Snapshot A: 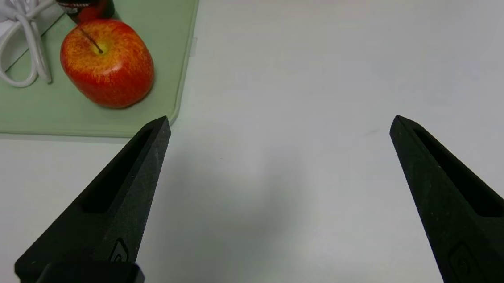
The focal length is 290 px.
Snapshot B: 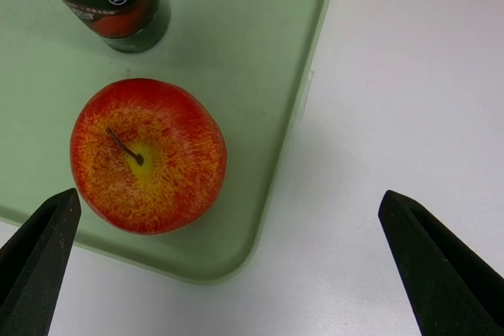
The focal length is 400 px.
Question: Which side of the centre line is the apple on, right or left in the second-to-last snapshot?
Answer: left

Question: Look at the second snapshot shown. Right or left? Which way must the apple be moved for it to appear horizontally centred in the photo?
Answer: right

